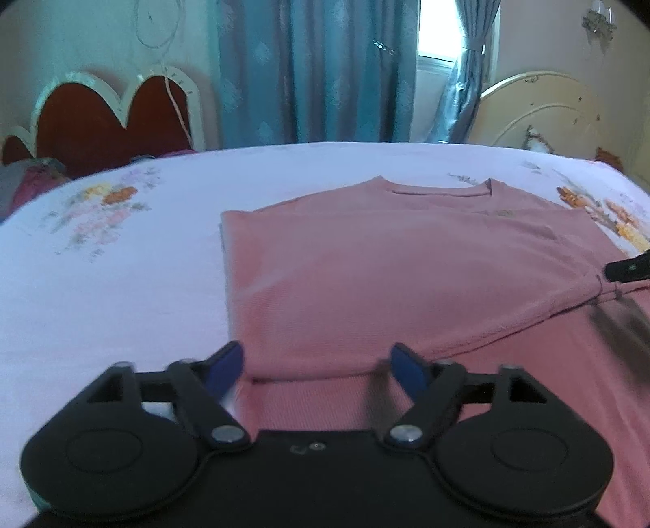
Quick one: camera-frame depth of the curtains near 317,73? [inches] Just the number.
41.6

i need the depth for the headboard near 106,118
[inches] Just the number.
40.3

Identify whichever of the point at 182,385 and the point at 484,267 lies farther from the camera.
point at 484,267

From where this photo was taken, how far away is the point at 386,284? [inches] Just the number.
8.4

